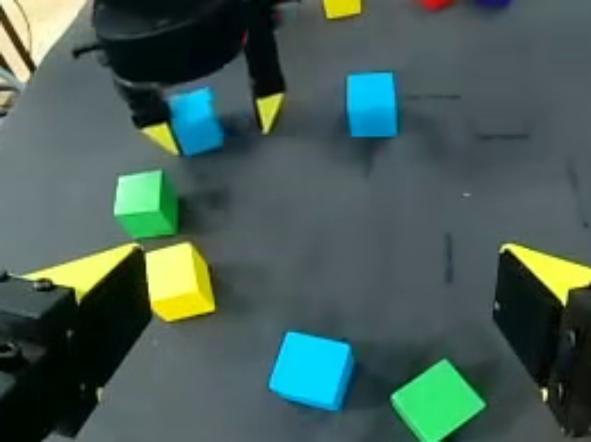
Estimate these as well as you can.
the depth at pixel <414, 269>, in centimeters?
26.0cm.
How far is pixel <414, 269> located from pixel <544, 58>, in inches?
7.9in.
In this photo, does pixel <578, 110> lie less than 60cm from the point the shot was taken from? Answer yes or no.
Yes.
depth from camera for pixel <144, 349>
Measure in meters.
0.262m.
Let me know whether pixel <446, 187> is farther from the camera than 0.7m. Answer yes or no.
No.
